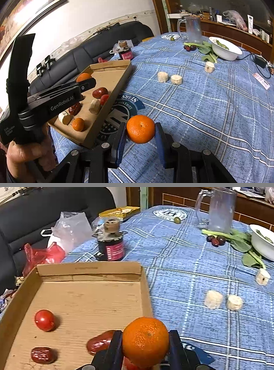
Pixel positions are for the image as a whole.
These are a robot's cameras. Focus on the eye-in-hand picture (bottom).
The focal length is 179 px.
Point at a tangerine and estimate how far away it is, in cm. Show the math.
Position in the image: (145, 342)
Opposite edges: (122, 345), (169, 343)
Size in the image = sqrt((169 - 122)^2 + (345 - 343)^2) = 47 px
Actual size: about 2.9 cm
Distance = focal length * actual size / size in the image = 179 * 2.9 / 47 = 11.0 cm
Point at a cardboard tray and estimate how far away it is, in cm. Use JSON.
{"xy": [84, 270], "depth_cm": 30.4}
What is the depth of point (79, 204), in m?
1.081
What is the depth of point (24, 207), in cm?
81.0
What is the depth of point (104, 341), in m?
0.195
